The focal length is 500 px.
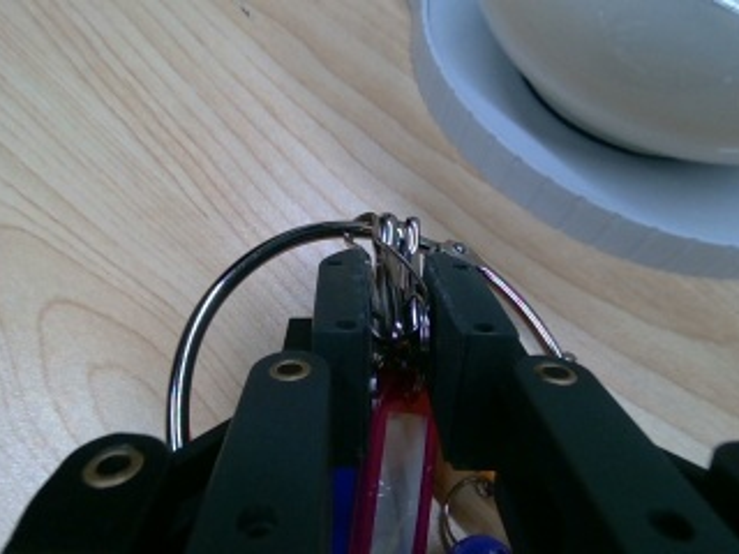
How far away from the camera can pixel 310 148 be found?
0.494ft

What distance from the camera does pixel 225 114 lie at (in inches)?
6.04

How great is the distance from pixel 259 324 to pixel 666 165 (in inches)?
4.80

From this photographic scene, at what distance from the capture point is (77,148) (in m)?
0.141

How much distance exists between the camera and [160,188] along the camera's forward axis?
138 mm

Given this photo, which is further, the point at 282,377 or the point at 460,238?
the point at 460,238

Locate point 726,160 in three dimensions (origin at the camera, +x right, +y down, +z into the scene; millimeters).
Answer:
(85, -28, 123)

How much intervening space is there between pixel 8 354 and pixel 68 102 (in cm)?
8.1

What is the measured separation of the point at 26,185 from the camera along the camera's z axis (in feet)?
0.436

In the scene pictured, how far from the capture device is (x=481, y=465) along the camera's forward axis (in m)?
0.083

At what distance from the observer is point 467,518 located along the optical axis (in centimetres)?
9.0

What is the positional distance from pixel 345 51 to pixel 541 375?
0.141m

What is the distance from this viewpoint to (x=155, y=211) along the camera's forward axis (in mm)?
134

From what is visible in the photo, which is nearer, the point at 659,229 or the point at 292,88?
the point at 659,229

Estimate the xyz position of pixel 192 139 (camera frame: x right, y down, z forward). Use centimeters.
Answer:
(-5.3, -4.1, 14.7)

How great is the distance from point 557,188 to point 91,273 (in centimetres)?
12.4

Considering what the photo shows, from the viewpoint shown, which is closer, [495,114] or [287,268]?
[287,268]

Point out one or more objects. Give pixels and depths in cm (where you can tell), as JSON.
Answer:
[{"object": "large metal ring", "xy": [239, 271]}, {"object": "white bowl", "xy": [661, 70], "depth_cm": 10.0}]
